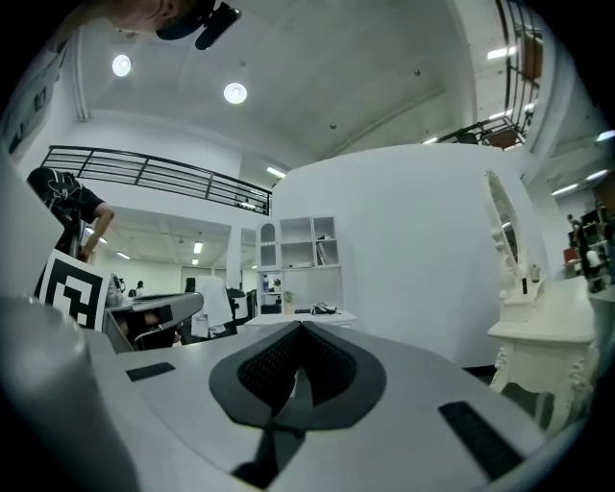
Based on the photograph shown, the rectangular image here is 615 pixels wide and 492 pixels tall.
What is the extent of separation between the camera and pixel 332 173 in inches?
87.96

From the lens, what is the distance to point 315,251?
1698 millimetres

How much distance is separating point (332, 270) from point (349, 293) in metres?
0.396

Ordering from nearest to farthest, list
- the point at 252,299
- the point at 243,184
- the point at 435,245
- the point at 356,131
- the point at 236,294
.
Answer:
the point at 435,245 < the point at 236,294 < the point at 252,299 < the point at 243,184 < the point at 356,131

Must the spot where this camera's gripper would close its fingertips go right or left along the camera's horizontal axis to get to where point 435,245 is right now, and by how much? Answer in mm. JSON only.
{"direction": "right", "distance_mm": 1267}

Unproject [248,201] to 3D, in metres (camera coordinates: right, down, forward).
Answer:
(-1.482, -1.238, 3.414)

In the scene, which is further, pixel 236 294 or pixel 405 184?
pixel 236 294

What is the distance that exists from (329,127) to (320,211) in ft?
13.412

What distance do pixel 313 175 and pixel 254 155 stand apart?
2520mm

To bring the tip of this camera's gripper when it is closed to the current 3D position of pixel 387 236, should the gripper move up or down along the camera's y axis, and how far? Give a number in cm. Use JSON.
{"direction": "up", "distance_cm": 20.3}

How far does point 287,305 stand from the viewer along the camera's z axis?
61.97 inches

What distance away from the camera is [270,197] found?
389.4 centimetres

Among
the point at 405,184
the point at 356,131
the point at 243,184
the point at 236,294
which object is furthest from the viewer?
the point at 356,131

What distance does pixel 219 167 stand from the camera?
299.0cm

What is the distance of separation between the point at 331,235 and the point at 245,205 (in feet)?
8.364

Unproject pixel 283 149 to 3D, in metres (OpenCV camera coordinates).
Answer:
(-0.801, -3.517, 4.421)

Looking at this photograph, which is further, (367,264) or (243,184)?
(243,184)

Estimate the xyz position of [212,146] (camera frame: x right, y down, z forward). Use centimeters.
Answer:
(-247.8, -273.4, 293.0)

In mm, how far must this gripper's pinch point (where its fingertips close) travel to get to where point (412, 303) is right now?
1623

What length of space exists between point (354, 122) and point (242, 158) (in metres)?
3.931

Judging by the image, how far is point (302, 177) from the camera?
9.265ft

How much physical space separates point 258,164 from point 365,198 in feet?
12.985

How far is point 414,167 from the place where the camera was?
1321mm

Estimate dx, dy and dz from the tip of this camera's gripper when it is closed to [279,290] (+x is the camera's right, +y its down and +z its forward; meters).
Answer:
(-0.314, 0.416, 1.515)

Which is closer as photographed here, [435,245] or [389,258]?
[435,245]

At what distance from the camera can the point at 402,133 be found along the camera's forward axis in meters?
4.006

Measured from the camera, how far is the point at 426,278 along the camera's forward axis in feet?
3.837
